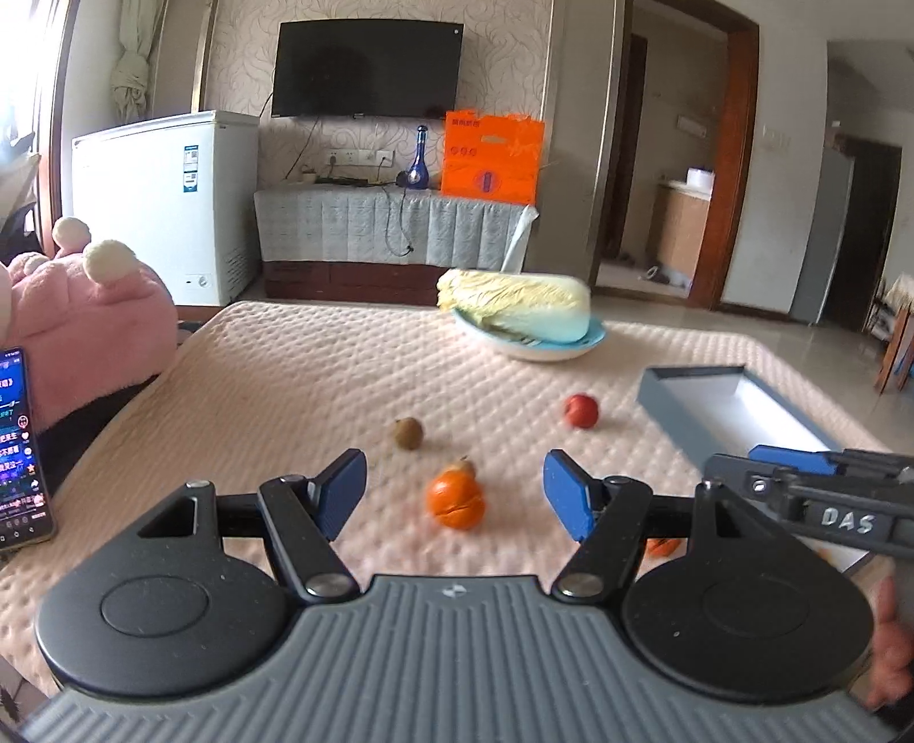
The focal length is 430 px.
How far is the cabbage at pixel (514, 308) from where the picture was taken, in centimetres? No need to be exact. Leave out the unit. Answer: 52
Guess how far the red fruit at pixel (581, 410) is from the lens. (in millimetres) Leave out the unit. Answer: 382
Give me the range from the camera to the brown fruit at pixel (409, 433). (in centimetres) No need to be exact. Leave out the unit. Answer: 34
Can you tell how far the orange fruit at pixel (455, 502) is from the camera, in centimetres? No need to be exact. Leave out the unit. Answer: 26
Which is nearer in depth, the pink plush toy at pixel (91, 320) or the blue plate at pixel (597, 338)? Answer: pink plush toy
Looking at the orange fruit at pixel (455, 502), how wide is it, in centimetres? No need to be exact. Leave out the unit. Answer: 4
